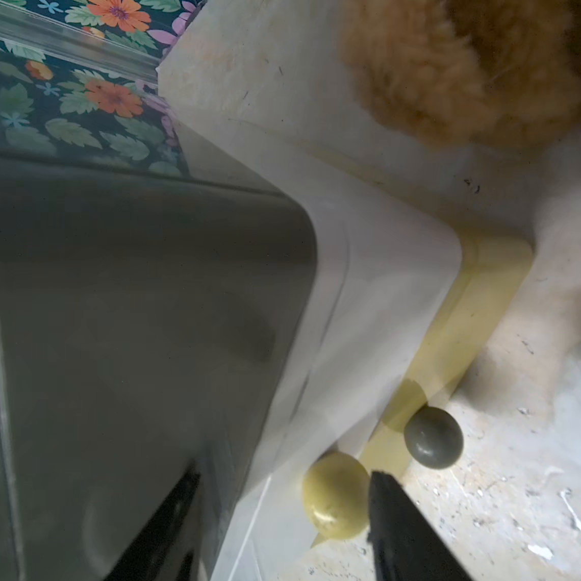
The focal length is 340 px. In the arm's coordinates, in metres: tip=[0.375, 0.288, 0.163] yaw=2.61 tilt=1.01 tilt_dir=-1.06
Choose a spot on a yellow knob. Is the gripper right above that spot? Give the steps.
Yellow knob: pixel (337, 477)
Going straight down, the gripper lands at: (508, 397)
Offset right in the picture ≈ -0.014 m
Offset up in the picture ≈ -0.013 m
Picture right, in the arm's axes = (cos(yaw), sin(yaw)) = (cos(2.61), sin(2.61)) = (-0.862, 0.507)
Picture up, in the arm's axes = (-sin(yaw), cos(yaw)) = (-0.507, -0.862)
Move = offset right * picture right + offset up * picture up = -0.014 * (-0.862, 0.507) + (-0.013) * (-0.507, -0.862) = (0.019, 0.004) m
New position = tip + move = (0.375, 0.288) + (0.019, 0.004) = (0.394, 0.292) m
Distance to move = sqrt(0.019^2 + 0.004^2) = 0.019 m
Lined up (within 0.02 m)? 0.019 < 0.02, so yes
